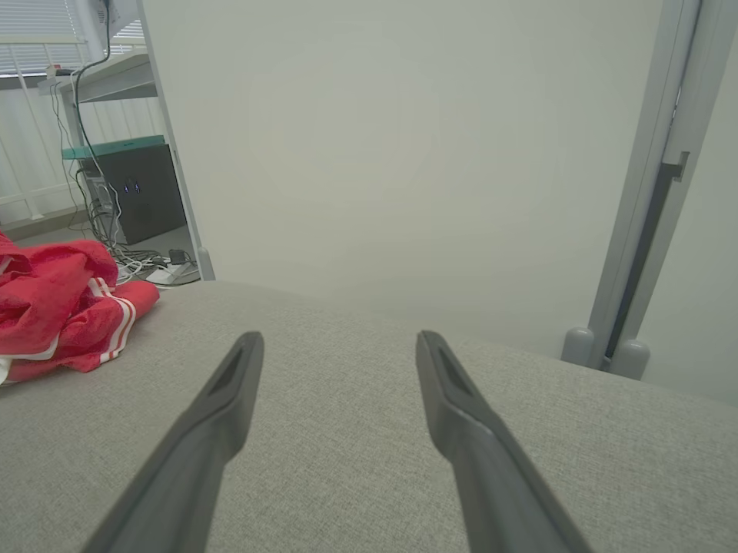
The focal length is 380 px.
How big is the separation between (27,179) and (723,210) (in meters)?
3.557

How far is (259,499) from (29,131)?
11.260ft

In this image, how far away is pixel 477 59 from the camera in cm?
57.2

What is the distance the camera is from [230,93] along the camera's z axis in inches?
32.63

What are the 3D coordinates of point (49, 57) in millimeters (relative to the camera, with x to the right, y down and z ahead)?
(-2190, -1521, 2461)

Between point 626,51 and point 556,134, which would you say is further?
point 556,134

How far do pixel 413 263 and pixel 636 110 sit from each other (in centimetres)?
38.7

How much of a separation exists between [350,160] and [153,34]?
58.6 cm

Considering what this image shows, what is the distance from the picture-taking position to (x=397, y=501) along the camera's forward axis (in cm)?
20.5

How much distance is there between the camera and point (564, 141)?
55.2 centimetres

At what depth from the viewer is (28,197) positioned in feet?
8.231

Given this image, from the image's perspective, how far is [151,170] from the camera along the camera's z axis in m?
2.136

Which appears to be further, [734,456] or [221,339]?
[221,339]

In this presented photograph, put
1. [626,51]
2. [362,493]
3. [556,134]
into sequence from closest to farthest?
[362,493] → [626,51] → [556,134]

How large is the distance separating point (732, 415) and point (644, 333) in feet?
1.071

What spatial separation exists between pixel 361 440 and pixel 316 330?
0.170 metres

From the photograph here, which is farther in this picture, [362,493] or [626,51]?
[626,51]

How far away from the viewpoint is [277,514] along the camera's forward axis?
7.81 inches

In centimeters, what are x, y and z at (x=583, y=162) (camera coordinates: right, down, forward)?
(28.7, -15.2, 55.0)

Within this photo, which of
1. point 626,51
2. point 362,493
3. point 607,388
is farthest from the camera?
point 626,51

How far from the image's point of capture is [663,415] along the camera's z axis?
0.932 feet

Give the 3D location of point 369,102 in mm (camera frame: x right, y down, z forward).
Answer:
(-2, -296, 678)

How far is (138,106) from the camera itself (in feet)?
10.143
